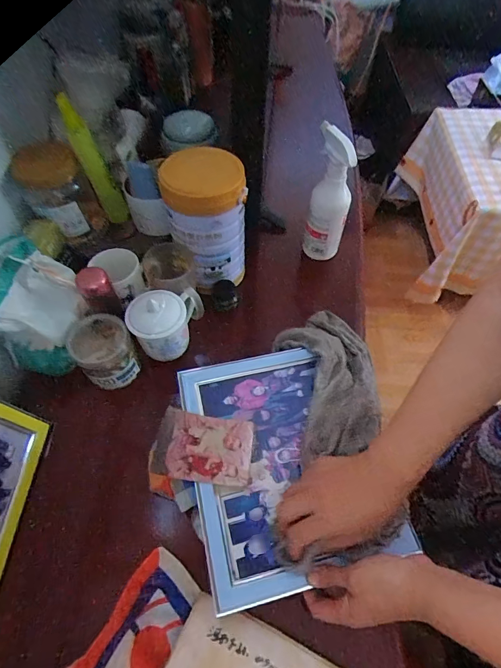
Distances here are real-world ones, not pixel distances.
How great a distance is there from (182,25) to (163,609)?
1.050 metres

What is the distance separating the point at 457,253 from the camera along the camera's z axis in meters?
1.186

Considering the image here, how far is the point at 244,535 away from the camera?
1.454 ft

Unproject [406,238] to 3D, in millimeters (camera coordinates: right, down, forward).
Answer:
(657, -403, 1562)

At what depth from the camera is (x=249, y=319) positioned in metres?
1.008

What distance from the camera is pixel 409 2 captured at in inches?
62.60

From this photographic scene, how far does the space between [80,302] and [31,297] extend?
0.208 ft

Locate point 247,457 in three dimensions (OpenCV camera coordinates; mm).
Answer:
(-4, 160, 482)

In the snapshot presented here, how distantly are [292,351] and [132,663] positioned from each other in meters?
0.410

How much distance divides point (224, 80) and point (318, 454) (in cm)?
102.2

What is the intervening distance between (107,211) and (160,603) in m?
0.578

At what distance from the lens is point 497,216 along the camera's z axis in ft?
3.564

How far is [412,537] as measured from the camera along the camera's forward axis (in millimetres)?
437

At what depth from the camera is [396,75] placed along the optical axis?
1.785m

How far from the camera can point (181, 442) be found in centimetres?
48.5

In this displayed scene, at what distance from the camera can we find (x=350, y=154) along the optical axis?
55.3cm

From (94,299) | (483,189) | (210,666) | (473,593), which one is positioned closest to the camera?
(473,593)

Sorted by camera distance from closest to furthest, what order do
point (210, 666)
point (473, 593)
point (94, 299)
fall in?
point (473, 593) < point (210, 666) < point (94, 299)

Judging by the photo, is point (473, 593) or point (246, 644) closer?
point (473, 593)

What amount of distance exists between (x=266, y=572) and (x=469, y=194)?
1203mm

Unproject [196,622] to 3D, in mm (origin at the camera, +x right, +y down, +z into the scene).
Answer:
(-59, 319, 411)

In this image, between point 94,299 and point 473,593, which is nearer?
point 473,593

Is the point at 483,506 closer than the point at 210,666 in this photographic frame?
No
